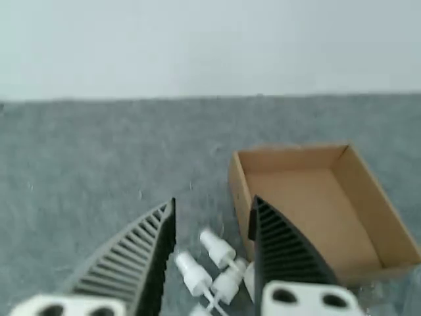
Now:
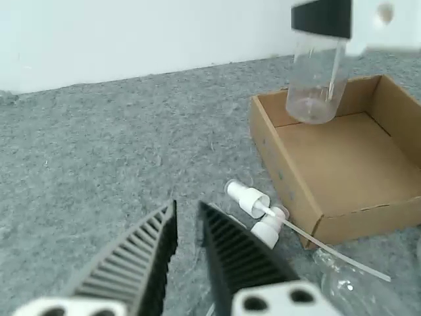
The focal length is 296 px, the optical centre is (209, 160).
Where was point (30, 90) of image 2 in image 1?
[17, 97]
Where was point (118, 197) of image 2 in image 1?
[100, 231]
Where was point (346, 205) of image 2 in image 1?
hidden
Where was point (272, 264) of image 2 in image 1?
on the gripper
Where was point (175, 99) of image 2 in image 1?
[163, 129]
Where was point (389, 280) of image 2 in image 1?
out of view
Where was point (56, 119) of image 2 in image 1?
[43, 136]
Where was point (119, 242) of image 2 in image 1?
on the gripper
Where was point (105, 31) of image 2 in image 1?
[100, 54]
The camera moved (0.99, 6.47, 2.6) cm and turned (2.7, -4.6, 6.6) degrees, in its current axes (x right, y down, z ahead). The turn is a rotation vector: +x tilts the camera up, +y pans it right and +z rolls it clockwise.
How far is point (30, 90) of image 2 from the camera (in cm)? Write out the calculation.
Match in image 1: (17, 97)
Lens distortion: small
Without the rotation = (17, 97) rotated by (-2.7, 4.6, -6.6) degrees = (46, 134)
Parallax in y = 134 - 90 = 44 px
Pixels from centre = 134 - 160 = -26 px
Depth = (focal length * move down - pixels from centre * move ahead) / parallax = (296 * 6.47 - (-26) * 2.6) / 44 = (1915.12 - (-67.6)) / 44 = 1982.72 / 44 = 45.1 cm
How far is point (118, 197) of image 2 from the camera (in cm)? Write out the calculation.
Match in image 1: (100, 231)
Lens distortion: small
Without the rotation = (100, 231) rotated by (-2.7, 4.6, -6.6) degrees = (134, 255)
Parallax in y = 255 - 197 = 58 px
Pixels from centre = 255 - 160 = 95 px
Depth = (focal length * move down - pixels from centre * move ahead) / parallax = (296 * 6.47 - 95 * 2.6) / 58 = (1915.12 - 247) / 58 = 1668.12 / 58 = 28.8 cm
